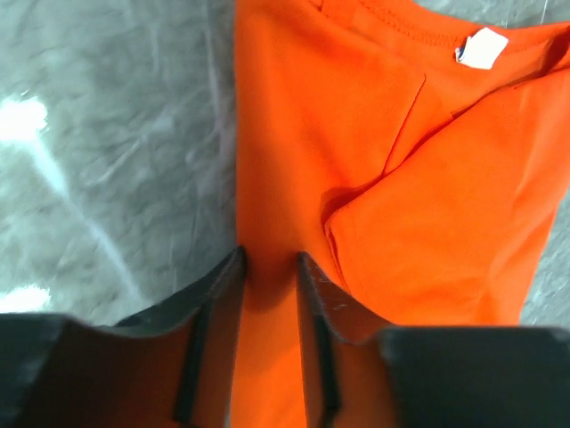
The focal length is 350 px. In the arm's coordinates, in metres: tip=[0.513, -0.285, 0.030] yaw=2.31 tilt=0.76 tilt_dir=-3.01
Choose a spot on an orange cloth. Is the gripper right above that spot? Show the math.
Orange cloth: pixel (396, 162)
Going straight down, the gripper lands at: (268, 256)
Error right in the picture ≈ 0.069 m
Error up in the picture ≈ 0.037 m
Picture right, in the arm's axes = (cos(yaw), sin(yaw)) = (cos(2.31), sin(2.31)) = (-0.674, 0.739)
Picture up, in the arm's axes = (-sin(yaw), cos(yaw)) = (-0.739, -0.674)
Move = error right × picture right + error up × picture up = 0.069 × (-0.674, 0.739) + 0.037 × (-0.739, -0.674) = (-0.074, 0.026) m
Goal = tip + move = (0.513, -0.285) + (-0.074, 0.026) = (0.439, -0.259) m
Distance to move = √((-0.074)² + 0.026²) = 0.078 m
Lined up (within 0.02 m)? 0.078 ≥ 0.02, so no
